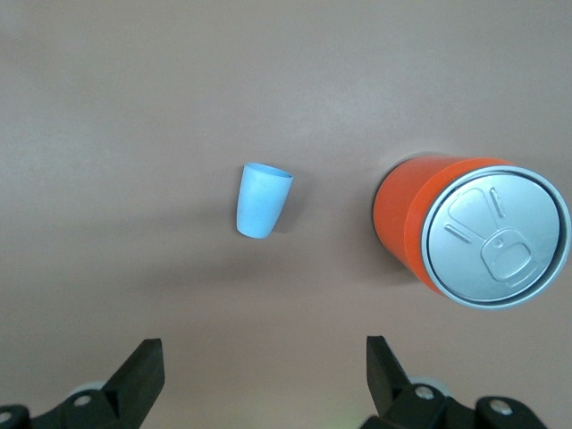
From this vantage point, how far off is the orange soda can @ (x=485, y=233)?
0.379 metres
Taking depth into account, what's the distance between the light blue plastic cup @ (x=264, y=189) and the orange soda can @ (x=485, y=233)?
0.290 metres
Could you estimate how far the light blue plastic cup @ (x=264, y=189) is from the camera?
0.510 metres
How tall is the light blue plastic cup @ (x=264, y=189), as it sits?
0.068 metres
